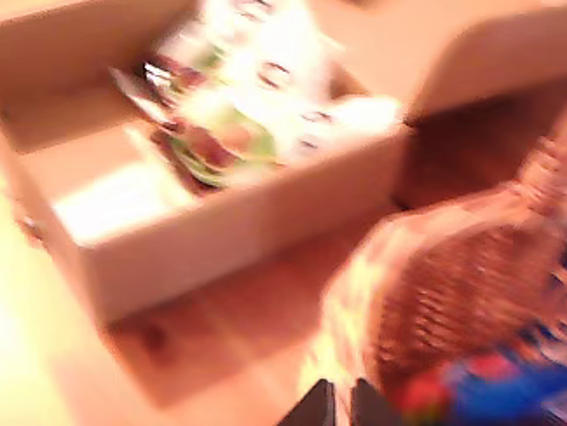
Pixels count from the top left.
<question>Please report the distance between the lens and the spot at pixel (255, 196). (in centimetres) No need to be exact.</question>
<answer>The spot at pixel (255, 196) sits about 42 centimetres away.</answer>
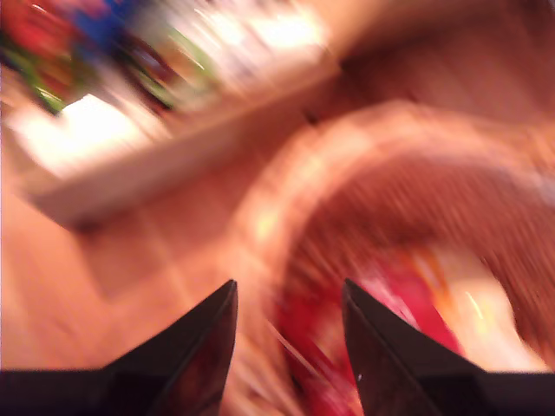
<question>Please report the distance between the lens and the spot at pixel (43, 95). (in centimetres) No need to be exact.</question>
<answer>The spot at pixel (43, 95) sits about 29 centimetres away.</answer>
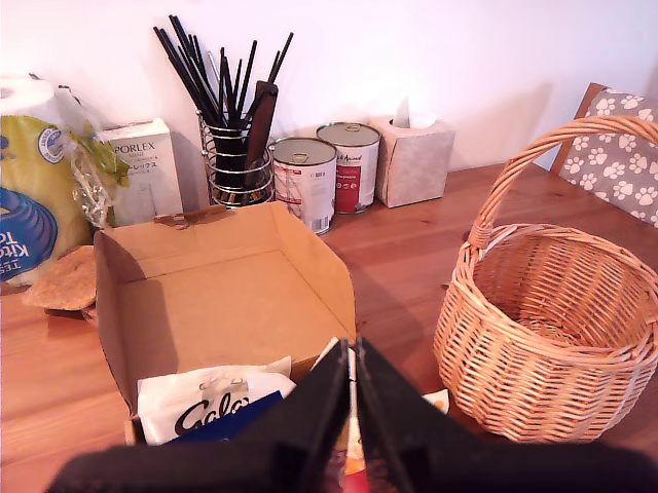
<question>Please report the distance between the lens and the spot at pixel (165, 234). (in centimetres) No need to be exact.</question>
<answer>The spot at pixel (165, 234) sits about 54 centimetres away.</answer>
